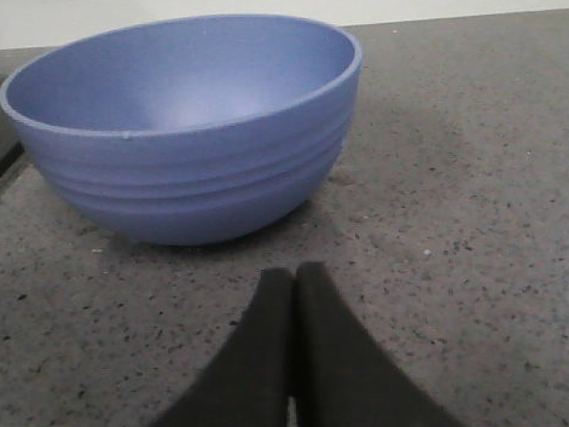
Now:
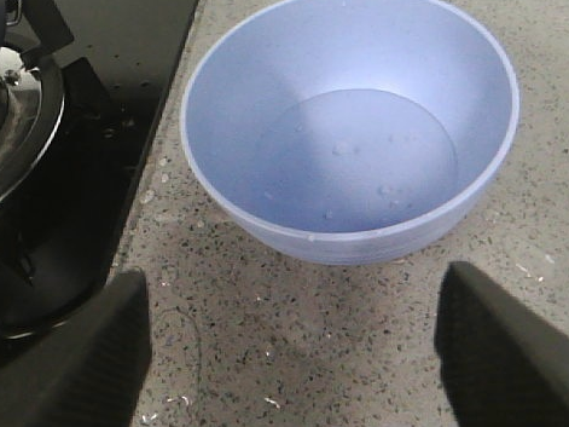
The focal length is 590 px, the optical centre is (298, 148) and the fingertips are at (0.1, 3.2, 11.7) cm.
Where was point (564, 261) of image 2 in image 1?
[437, 246]
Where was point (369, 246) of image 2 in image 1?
[195, 150]
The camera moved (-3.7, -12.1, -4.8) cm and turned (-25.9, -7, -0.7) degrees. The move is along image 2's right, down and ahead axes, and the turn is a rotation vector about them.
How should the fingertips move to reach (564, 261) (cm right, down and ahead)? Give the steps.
Same point in image 1: (437, 246)
Lens distortion: small
Corrected for the turn = (437, 246) rotated by (25.9, 7, 0.7) degrees = (523, -26)
Parallax in y = -26 - 261 = -287 px
Pixels from centre = -26 - 148 = -174 px
Depth = (focal length * move down - pixels from centre * move ahead) / parallax = (590 * (-12.1) - (-174) * (-4.8)) / (-287) = (-7139 - 835.2) / (-287) = -7974.2 / (-287) = 27.8 cm
Right of the camera = (x - centre x) * depth / focal length = (564 - 298) * 27.8 / 590 = 12.5 cm
Down from the camera = (y - centre y) * depth / focal length = (261 - 148) * 27.8 / 590 = 5.3 cm
Offset = (right, down, depth) - fingertips = (12.5, 5.3, 27.8) - (0.1, 3.2, 11.7) = (12.4, 2.1, 16.1) cm
Would closing now pinch that exact spot? no
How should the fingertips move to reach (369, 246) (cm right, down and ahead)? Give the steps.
Same point in image 1: (195, 150)
Lens distortion: small
Corrected for the turn = (195, 150) rotated by (25.9, 7, 0.7) degrees = (264, -135)
Parallax in y = -135 - 246 = -381 px
Pixels from centre = -135 - 148 = -283 px
Depth = (focal length * move down - pixels from centre * move ahead) / parallax = (590 * (-12.1) - (-283) * (-4.8)) / (-381) = (-7139 - 1358.4) / (-381) = -8497.4 / (-381) = 22.3 cm
Right of the camera = (x - centre x) * depth / focal length = (369 - 298) * 22.3 / 590 = 2.7 cm
Down from the camera = (y - centre y) * depth / focal length = (246 - 148) * 22.3 / 590 = 3.7 cm
Offset = (right, down, depth) - fingertips = (2.7, 3.7, 22.3) - (0.1, 3.2, 11.7) = (2.6, 0.5, 10.6) cm
Would closing now pinch that exact spot? no
